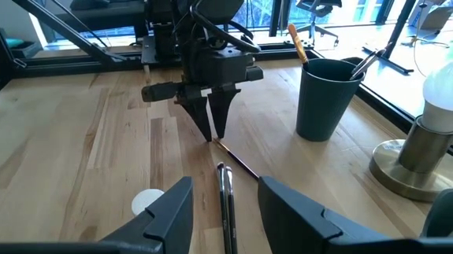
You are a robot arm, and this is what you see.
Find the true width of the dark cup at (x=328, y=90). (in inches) about 2.8 inches
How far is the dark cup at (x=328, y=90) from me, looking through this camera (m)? about 0.331 meters
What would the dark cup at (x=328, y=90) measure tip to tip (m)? about 0.121 meters
